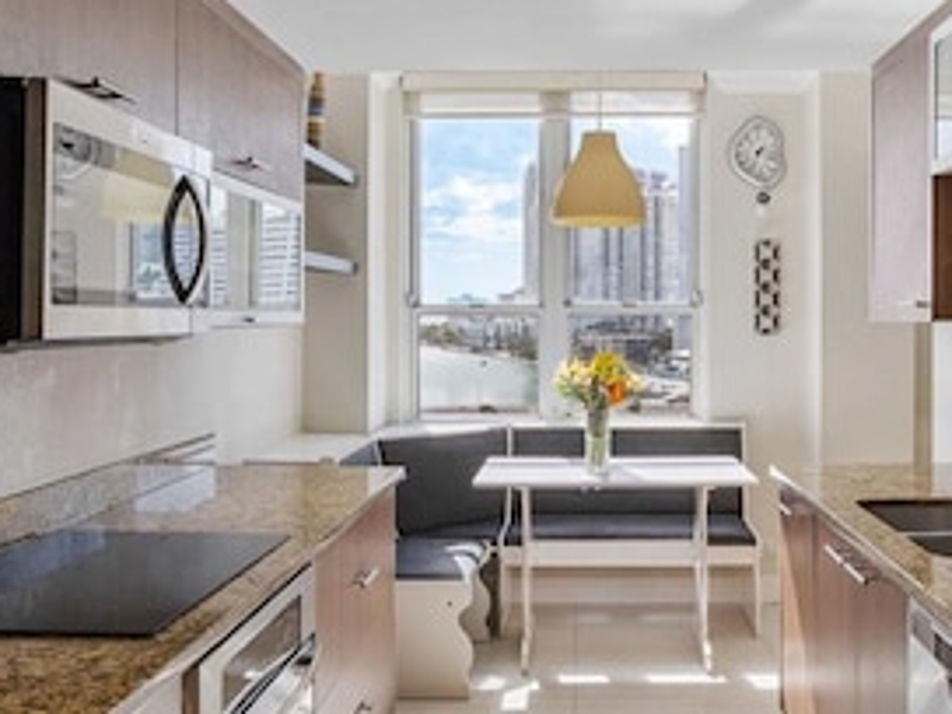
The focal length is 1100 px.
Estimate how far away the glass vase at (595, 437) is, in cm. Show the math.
Opposite edges: (597, 402), (597, 473)
Real span ≈ 28.7 cm
Span in the image = 473 − 402 = 71 px
Distance from the camera = focal length × real span / span in the image = 1100 × 28.7 / 71 = 444.6 cm
